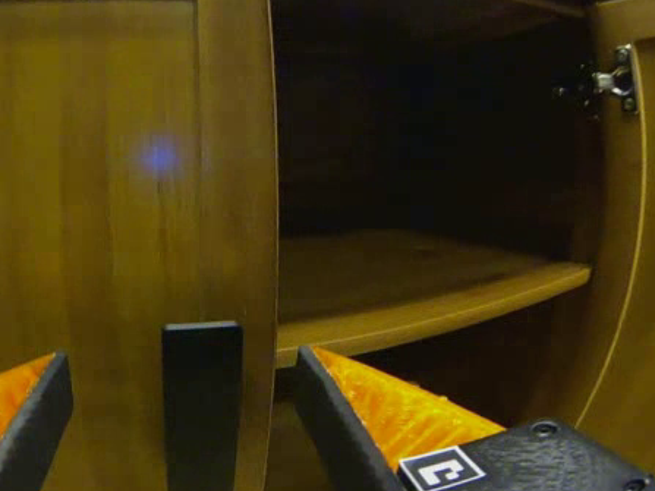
Give me the range from the camera to point 355,163. Use millimeters. No need to be exact.
584

Please estimate how far point 454,433 lies from point 263,415. Use millimeters. No need to be exact.
119

I need to know which of point 194,169 and point 340,138 is farther from the camera.
point 340,138

Under 130 mm from the camera, point 570,141?
no

how far apart point 24,208 and point 194,169
Use millimeters. No need to be exact.
66

Which is farther away in this picture, point 454,433 or point 24,208?
point 24,208

Give me the depth of point 263,415. Use millimeters. No need to be exact.
205

